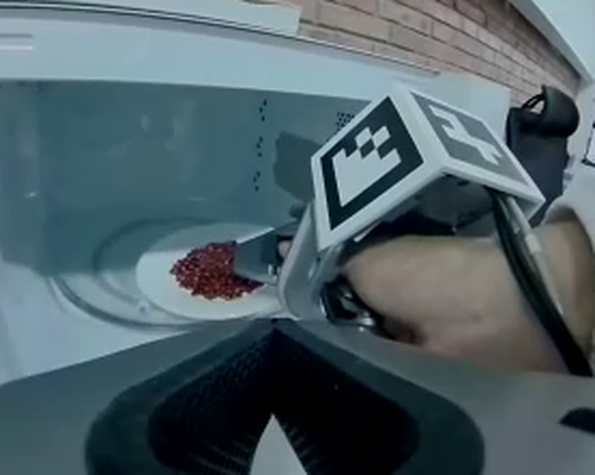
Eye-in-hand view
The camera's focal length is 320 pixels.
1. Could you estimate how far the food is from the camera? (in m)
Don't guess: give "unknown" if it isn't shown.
0.318 m
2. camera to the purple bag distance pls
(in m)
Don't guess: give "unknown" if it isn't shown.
unknown
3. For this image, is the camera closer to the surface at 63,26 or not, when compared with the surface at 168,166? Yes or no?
Yes
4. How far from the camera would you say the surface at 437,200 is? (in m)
0.146 m
